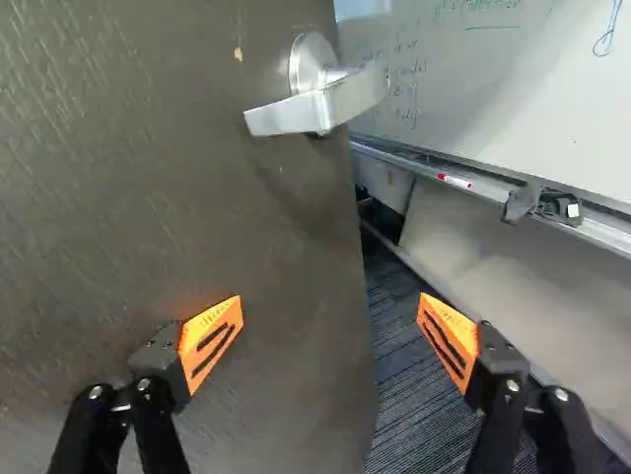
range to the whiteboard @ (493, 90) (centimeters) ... 57.8
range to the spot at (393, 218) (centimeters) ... 177.6
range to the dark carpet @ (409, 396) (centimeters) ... 87.1
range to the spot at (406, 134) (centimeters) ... 93.3
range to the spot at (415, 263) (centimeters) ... 130.5
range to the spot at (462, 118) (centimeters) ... 68.7
